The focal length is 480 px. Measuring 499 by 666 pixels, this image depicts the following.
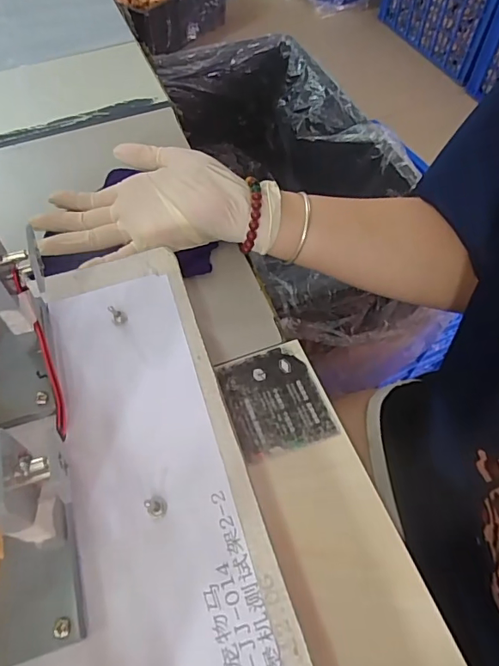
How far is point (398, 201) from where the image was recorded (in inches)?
15.54

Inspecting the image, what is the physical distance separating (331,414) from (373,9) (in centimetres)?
233.2

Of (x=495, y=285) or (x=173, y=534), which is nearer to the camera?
(x=173, y=534)

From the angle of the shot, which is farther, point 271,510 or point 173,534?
point 271,510

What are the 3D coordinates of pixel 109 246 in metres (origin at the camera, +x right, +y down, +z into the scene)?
(-0.113, -0.071, 0.363)

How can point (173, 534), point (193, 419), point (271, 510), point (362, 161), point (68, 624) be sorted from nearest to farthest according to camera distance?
point (68, 624), point (173, 534), point (193, 419), point (271, 510), point (362, 161)

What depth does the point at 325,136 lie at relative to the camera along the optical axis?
690mm

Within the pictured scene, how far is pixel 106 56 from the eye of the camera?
1.761ft

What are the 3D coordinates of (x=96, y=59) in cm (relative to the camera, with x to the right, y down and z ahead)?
(-19.3, -34.4, 53.5)

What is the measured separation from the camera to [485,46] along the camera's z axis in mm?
1634

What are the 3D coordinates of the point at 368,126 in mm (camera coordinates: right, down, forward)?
(166, -300, 669)

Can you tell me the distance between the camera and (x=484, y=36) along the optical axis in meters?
1.620

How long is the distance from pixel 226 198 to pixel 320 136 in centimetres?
40.3

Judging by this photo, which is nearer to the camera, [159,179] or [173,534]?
[173,534]

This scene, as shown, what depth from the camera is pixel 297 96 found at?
29.43 inches

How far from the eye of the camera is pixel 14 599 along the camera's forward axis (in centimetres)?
21.1

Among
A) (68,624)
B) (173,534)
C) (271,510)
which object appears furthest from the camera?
(271,510)

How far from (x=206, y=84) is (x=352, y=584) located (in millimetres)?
786

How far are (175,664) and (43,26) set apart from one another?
0.710 m

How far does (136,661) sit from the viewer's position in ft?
0.692

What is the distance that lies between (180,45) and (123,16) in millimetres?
1390

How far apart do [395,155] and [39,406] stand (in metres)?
0.571

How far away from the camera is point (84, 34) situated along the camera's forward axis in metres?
0.556
